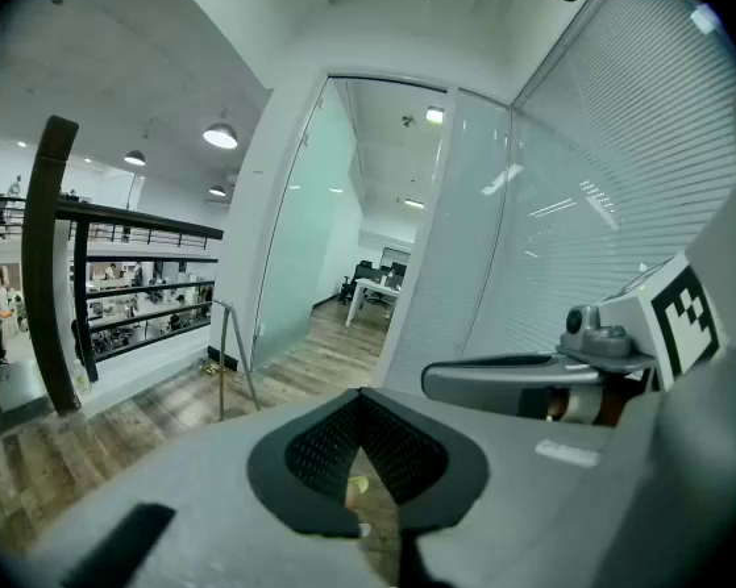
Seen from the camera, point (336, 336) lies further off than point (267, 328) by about 1.2 meters.
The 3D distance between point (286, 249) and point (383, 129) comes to 3.2 meters.
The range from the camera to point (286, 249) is 1.4 meters.
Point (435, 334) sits 1.2 meters from the camera.
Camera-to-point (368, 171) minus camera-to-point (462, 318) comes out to 3.6 meters.
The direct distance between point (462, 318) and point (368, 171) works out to 5.0 meters.
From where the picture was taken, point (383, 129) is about 3.0 meters away.
